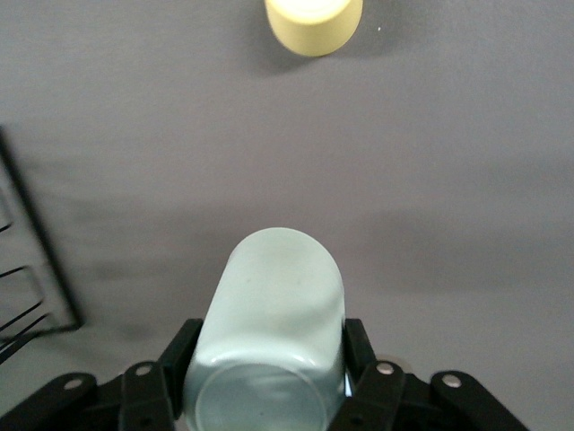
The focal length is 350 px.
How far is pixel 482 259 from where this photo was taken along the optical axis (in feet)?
1.10

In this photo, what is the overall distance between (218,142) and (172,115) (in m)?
0.05

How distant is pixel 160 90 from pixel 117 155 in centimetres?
7.7

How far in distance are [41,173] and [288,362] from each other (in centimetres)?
34.2

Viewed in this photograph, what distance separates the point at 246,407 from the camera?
11.8 centimetres

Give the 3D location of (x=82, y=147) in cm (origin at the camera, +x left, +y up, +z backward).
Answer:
(19.5, 6.5, -32.5)

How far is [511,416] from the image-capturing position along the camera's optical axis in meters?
0.09

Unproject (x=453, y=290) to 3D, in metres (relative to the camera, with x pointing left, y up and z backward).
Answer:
(-0.166, -0.074, -0.349)

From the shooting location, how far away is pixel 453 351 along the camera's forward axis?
37.2 cm

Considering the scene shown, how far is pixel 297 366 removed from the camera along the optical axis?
11.3 centimetres

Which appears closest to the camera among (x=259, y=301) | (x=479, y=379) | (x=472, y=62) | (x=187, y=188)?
(x=259, y=301)

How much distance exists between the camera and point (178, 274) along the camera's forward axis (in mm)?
363

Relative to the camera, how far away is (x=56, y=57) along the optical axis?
300 millimetres

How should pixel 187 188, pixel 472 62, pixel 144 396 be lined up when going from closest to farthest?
pixel 144 396
pixel 472 62
pixel 187 188

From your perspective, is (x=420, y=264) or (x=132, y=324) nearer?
(x=420, y=264)

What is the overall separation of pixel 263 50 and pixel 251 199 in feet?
0.43

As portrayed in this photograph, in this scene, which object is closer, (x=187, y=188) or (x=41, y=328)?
(x=187, y=188)

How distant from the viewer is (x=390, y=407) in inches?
3.54

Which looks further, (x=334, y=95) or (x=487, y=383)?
(x=487, y=383)

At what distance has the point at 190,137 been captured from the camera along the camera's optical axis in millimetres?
316

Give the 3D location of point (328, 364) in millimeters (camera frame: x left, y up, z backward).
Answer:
(-13, -50, -117)

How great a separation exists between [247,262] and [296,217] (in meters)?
0.17

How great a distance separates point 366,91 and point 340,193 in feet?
0.30
